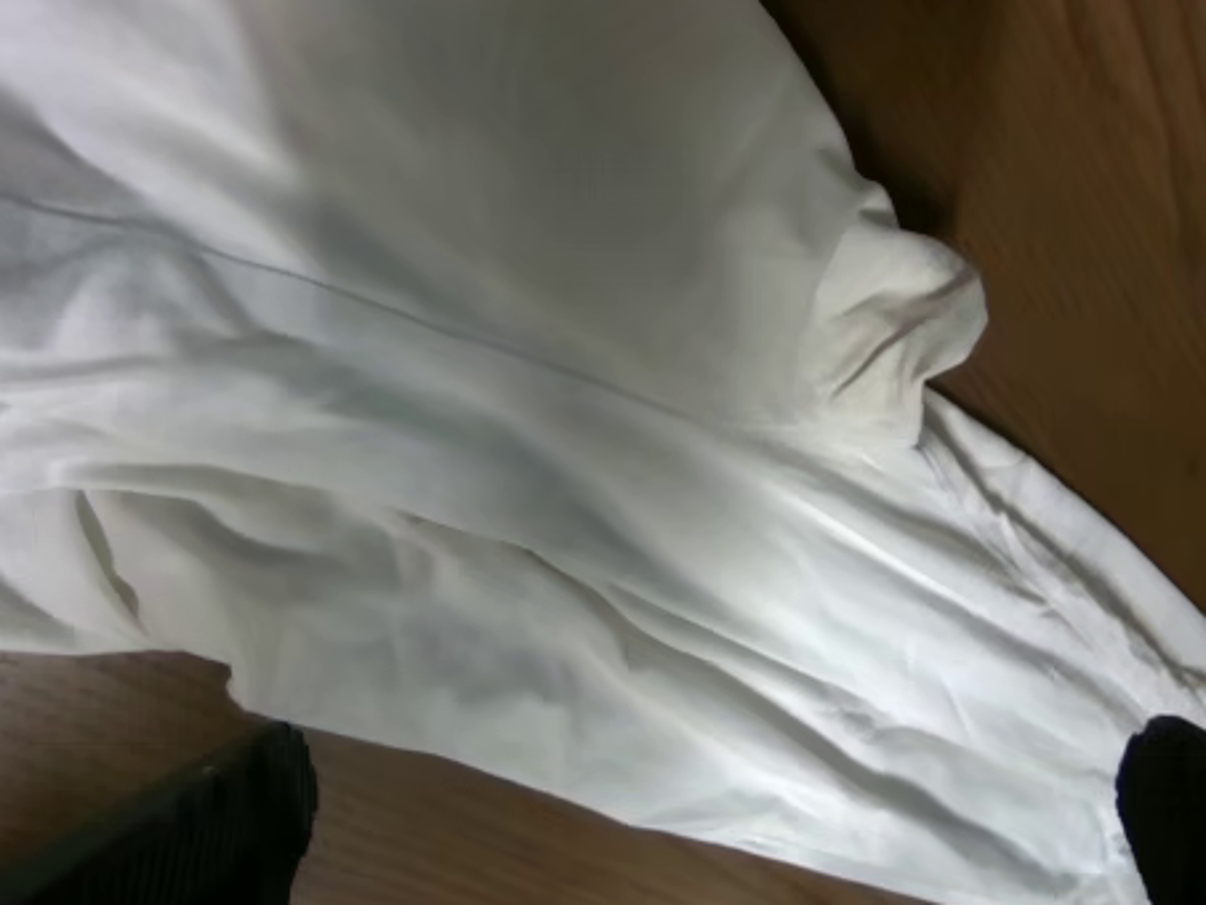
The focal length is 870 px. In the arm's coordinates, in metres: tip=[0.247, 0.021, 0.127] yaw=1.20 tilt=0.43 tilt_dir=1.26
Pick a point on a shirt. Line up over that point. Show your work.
Shirt: at (531, 379)
Going straight down, the gripper lands at: (475, 376)
Offset right in the picture ≈ 0.014 m
Offset up in the picture ≈ -0.002 m
Picture right, in the arm's axes = (cos(yaw), sin(yaw)) = (cos(1.20), sin(1.20)) = (0.362, 0.932)
Picture up, in the arm's axes = (-sin(yaw), cos(yaw)) = (-0.932, 0.362)
Move = offset right × picture right + offset up × picture up = 0.014 × (0.362, 0.932) + (-0.002) × (-0.932, 0.362) = (0.007, 0.012) m
Target = tip + move = (0.247, 0.021) + (0.007, 0.012) = (0.254, 0.033) m
Length of the move = √(0.007² + 0.012²) = 0.014 m
Lined up before moving (within 0.02 m)? 0.014 < 0.02, so yes
